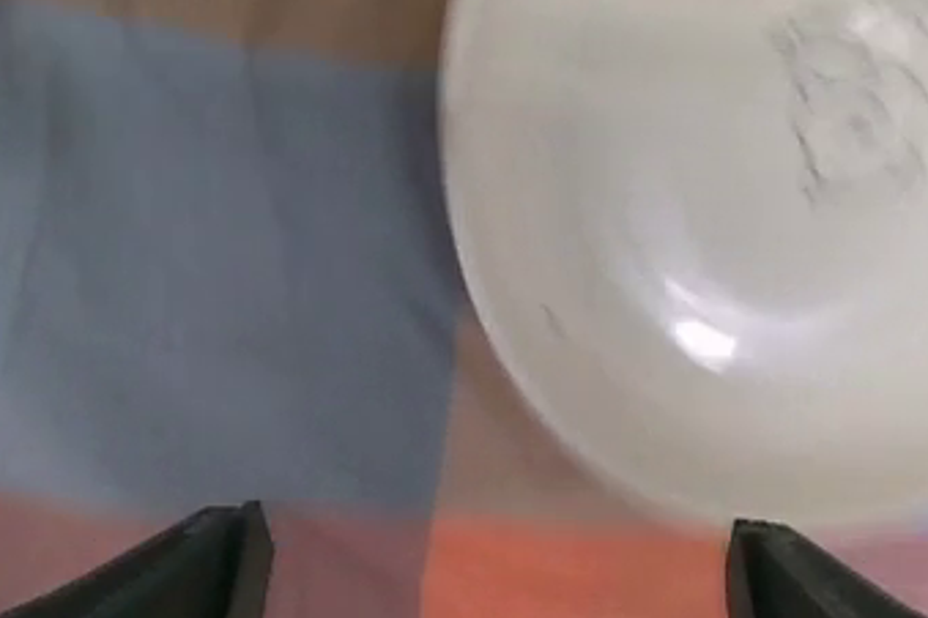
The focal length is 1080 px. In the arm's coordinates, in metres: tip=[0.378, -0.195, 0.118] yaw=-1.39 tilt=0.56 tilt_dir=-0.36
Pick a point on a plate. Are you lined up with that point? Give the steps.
Plate: at (877, 75)
Going straight down, the gripper lands at: (372, 331)
Error right in the image ≈ 0.114 m
Error up in the image ≈ 0.051 m
Image right, in the arm's axes = (cos(yaw), sin(yaw)) = (cos(-1.39), sin(-1.39)) = (0.180, -0.984)
Image up, in the arm's axes = (-sin(yaw), cos(yaw)) = (0.984, 0.180)
Move = error right × image right + error up × image up = 0.114 × (0.180, -0.984) + 0.051 × (0.984, 0.180) = (0.071, -0.103) m
Goal = tip + move = (0.378, -0.195) + (0.071, -0.103) = (0.449, -0.298) m
Distance to move = √(0.071² + (-0.103)²) = 0.125 m
Lined up (within 0.02 m)? 0.125 ≥ 0.02, so no
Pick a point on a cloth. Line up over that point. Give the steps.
Cloth: at (56, 252)
Going straight down, the gripper lands at: (372, 331)
Error right in the image ≈ -0.061 m
Error up in the image ≈ 0.021 m
Image right, in the arm's axes = (cos(yaw), sin(yaw)) = (cos(-1.39), sin(-1.39)) = (0.180, -0.984)
Image up, in the arm's axes = (-sin(yaw), cos(yaw)) = (0.984, 0.180)
Move = error right × image right + error up × image up = -0.061 × (0.180, -0.984) + 0.021 × (0.984, 0.180) = (0.010, 0.064) m
Goal = tip + move = (0.378, -0.195) + (0.010, 0.064) = (0.388, -0.131) m
Distance to move = √(0.010² + 0.064²) = 0.065 m
Lined up to begin with (within 0.02 m)? 0.065 ≥ 0.02, so no
